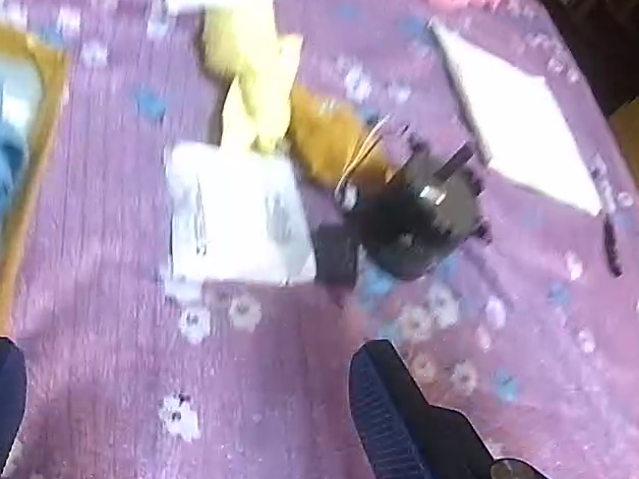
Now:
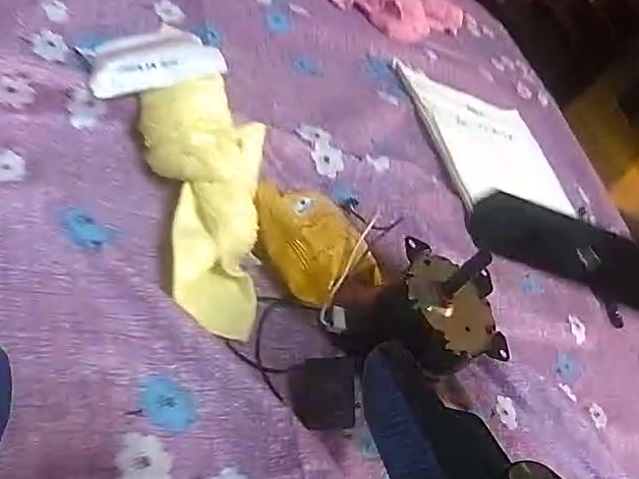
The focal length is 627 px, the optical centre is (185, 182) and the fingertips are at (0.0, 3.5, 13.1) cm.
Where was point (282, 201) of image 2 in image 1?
[311, 100]
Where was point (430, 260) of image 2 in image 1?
[429, 157]
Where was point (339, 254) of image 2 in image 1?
[353, 145]
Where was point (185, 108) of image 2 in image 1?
[240, 24]
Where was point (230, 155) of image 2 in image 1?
[272, 59]
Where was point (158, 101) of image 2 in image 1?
[218, 18]
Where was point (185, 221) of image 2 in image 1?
[232, 107]
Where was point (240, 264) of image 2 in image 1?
[273, 146]
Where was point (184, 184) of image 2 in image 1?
[234, 80]
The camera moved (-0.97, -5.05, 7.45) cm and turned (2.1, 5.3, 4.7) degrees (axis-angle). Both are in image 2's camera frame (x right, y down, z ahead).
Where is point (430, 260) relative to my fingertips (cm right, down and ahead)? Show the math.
In image 1: (429, 157)
Lens distortion: too large to triangulate
Depth ≈ 29.2 cm
Right of the camera ≈ 12.2 cm
Down from the camera ≈ 3.9 cm
Offset = (right, down, depth) - fingertips = (12.2, 3.9, 29.2) - (0.0, 3.5, 13.1) = (12.2, 0.4, 16.1) cm
Between the fingers? no
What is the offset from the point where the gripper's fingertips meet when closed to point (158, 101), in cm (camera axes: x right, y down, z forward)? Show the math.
In image 1: (218, 18)
Lens distortion: too large to triangulate
Depth ≈ 32.4 cm
Right of the camera = (x - centre x) * depth / focal length = (158 - 185) * 32.4 / 627 = -1.4 cm
Down from the camera = (y - centre y) * depth / focal length = (101 - 182) * 32.4 / 627 = -4.2 cm
Offset = (right, down, depth) - fingertips = (-1.4, -4.2, 32.4) - (0.0, 3.5, 13.1) = (-1.4, -7.7, 19.3) cm
Between the fingers? no
